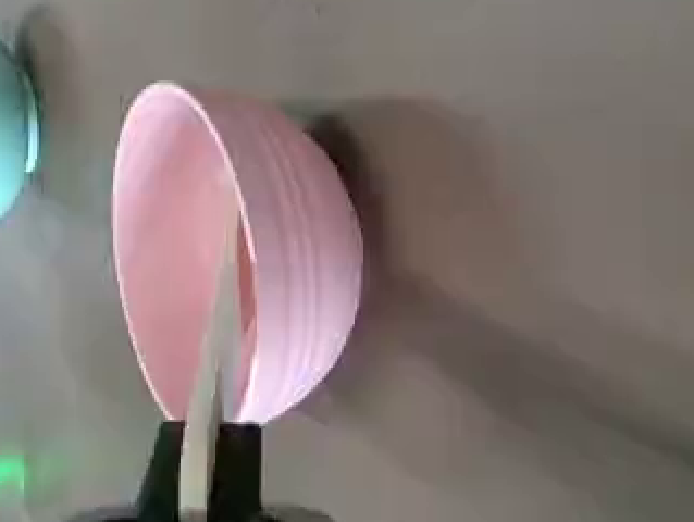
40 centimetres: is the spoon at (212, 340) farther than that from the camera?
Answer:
no
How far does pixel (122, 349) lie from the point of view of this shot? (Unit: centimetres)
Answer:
52.5
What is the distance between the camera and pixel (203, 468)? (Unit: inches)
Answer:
5.2
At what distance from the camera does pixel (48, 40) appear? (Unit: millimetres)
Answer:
584
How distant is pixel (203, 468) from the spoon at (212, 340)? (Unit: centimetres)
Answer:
5.0
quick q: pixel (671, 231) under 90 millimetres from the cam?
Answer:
no
